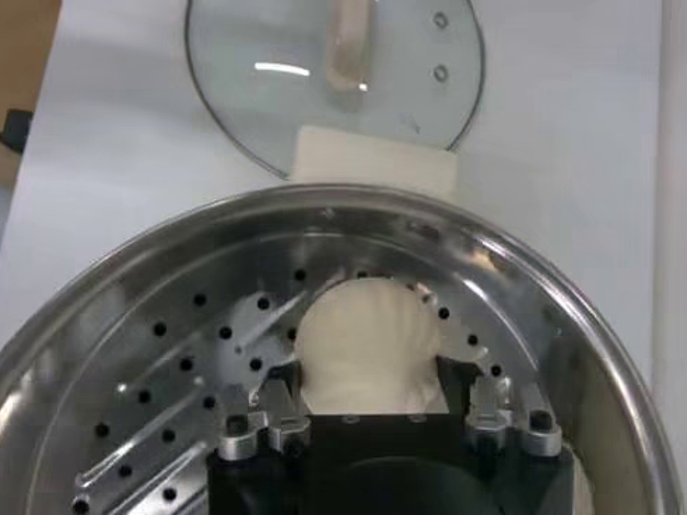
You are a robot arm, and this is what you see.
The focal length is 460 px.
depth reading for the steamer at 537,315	22.0 centimetres
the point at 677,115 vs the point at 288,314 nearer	the point at 288,314
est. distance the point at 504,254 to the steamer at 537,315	4.5 centimetres
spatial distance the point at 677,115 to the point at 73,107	58.6 centimetres
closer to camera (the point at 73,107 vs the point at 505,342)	the point at 505,342
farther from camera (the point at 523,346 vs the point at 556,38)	the point at 556,38
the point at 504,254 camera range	19.7 centimetres
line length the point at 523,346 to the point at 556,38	37.5 centimetres
